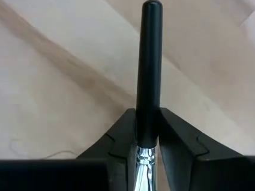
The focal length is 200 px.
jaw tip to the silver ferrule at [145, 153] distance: 1.8 centimetres
